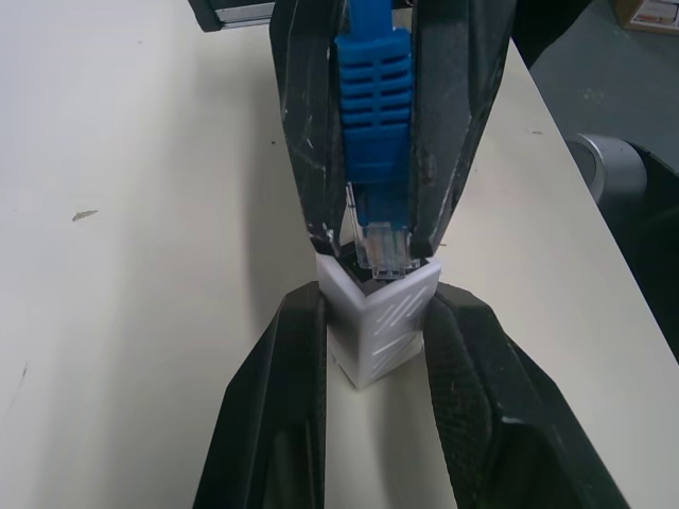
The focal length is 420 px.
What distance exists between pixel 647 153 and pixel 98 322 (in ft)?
1.170

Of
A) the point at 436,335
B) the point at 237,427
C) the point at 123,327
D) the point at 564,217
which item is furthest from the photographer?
the point at 564,217

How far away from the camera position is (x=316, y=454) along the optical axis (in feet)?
0.202

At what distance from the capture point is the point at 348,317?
0.267ft

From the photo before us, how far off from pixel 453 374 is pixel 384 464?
3.5 cm

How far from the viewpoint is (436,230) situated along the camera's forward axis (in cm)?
7.3

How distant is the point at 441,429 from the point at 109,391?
7.8 centimetres

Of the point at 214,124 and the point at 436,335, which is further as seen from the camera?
the point at 214,124

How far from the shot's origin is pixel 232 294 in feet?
0.380

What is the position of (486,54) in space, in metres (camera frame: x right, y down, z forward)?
(0.025, -0.035, 0.071)

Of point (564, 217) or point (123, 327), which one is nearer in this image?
point (123, 327)

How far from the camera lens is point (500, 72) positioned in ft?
0.247

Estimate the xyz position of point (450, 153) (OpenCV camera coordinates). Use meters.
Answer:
(0.018, -0.017, 0.070)

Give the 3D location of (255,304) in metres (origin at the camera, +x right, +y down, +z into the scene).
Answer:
(-0.023, 0.013, 0.114)

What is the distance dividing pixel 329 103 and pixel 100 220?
91 millimetres

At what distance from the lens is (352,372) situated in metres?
0.093

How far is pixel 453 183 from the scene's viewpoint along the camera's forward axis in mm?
71

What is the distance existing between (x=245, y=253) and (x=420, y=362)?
0.058m

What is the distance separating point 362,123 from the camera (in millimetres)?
73

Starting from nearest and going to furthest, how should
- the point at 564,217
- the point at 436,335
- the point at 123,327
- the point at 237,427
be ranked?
the point at 237,427, the point at 436,335, the point at 123,327, the point at 564,217

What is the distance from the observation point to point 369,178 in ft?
0.257

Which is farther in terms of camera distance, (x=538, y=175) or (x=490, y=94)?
(x=538, y=175)

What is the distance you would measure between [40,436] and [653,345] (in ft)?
0.526
